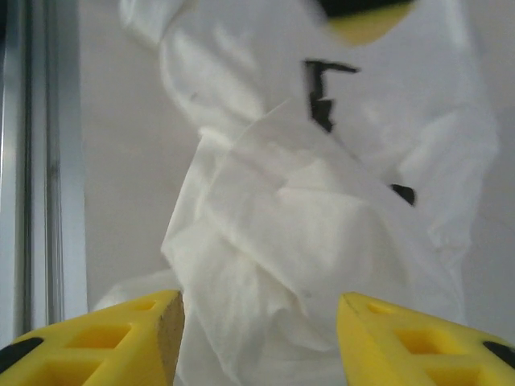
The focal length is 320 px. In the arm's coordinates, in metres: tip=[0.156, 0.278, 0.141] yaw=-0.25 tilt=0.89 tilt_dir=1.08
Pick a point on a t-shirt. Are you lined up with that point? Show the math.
T-shirt: at (290, 233)
Going straight down, the gripper lands at: (228, 310)
Offset right in the image ≈ 0.025 m
Offset up in the image ≈ 0.034 m
Image right, in the arm's axes = (cos(yaw), sin(yaw)) = (cos(-0.25), sin(-0.25)) = (0.969, -0.247)
Image up, in the arm's axes = (-sin(yaw), cos(yaw)) = (0.247, 0.969)
Move = offset right × image right + offset up × image up = 0.025 × (0.969, -0.247) + 0.034 × (0.247, 0.969) = (0.033, 0.027) m
Goal = tip + move = (0.156, 0.278) + (0.033, 0.027) = (0.189, 0.305) m
Length of the move = √(0.033² + 0.027²) = 0.043 m
Lined up (within 0.02 m)? 0.043 ≥ 0.02, so no
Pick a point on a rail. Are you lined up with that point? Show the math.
Rail: at (40, 161)
Going straight down, the gripper lands at: (228, 310)
Offset right in the image ≈ -0.119 m
Offset up in the image ≈ 0.094 m
Image right, in the arm's axes = (cos(yaw), sin(yaw)) = (cos(-0.25), sin(-0.25)) = (0.969, -0.247)
Image up, in the arm's axes = (-sin(yaw), cos(yaw)) = (0.247, 0.969)
Move = offset right × image right + offset up × image up = -0.119 × (0.969, -0.247) + 0.094 × (0.247, 0.969) = (-0.092, 0.120) m
Goal = tip + move = (0.156, 0.278) + (-0.092, 0.120) = (0.064, 0.398) m
Length of the move = √((-0.092)² + 0.120²) = 0.151 m
Lined up (within 0.02 m)? 0.151 ≥ 0.02, so no
